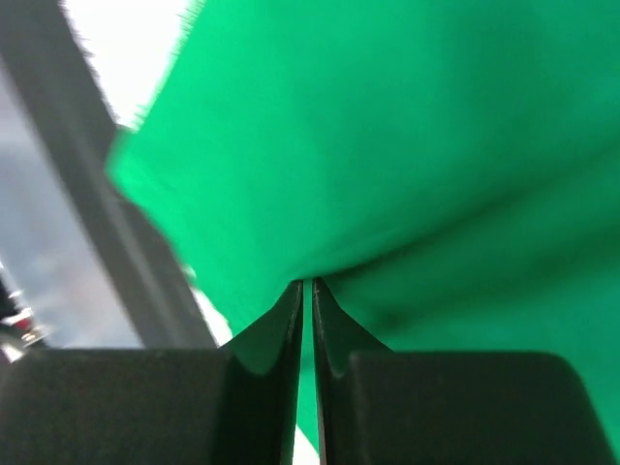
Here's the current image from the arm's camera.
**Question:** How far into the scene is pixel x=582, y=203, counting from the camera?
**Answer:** Estimated at 9.4 cm.

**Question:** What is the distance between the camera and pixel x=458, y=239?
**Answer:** It's 11.6 cm away.

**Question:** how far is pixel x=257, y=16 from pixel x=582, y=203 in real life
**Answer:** My estimate is 10.8 cm.

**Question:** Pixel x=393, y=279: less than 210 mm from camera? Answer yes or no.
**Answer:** Yes.

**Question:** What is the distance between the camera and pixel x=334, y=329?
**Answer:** 9.3 cm or so.

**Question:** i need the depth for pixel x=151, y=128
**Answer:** 17.5 cm from the camera.

